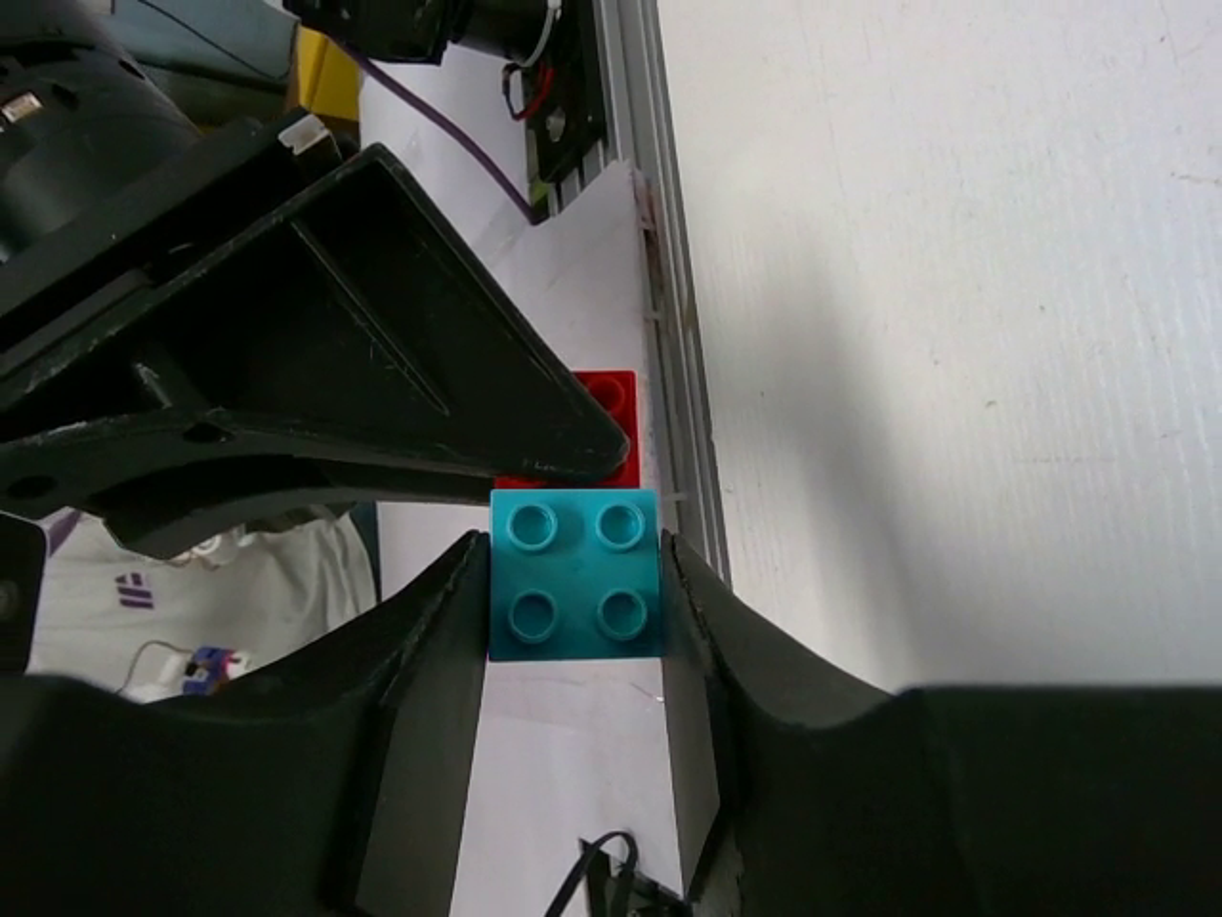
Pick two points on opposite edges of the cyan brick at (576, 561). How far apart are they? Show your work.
True size ≈ 3.1 cm
Endpoints: (576, 490), (576, 660)
Size in the image = 660 - 490 = 170 px
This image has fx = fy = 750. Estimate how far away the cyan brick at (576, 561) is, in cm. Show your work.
Depth = focal length × true size / size in the image = 750 × 3.1 / 170 = 13.7 cm
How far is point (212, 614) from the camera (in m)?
1.04
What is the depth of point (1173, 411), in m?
0.18
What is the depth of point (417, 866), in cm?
9.0
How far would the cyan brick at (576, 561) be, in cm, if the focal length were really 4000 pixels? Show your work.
Depth = focal length × true size / size in the image = 4000 × 3.1 / 170 = 72.9 cm
